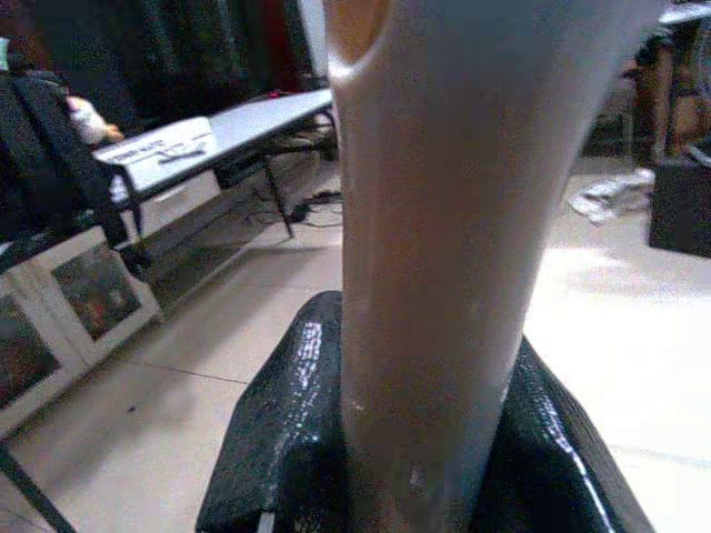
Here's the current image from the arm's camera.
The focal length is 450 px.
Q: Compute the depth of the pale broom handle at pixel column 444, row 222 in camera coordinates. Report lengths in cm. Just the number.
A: 5.9
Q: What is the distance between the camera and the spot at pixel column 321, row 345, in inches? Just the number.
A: 2.7
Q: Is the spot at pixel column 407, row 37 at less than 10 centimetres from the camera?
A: Yes.
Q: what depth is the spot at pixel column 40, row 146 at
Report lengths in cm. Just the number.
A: 73.3
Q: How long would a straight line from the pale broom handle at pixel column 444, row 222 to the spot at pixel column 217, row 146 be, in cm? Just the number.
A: 123.7
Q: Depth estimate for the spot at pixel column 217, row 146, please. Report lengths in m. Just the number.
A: 1.193
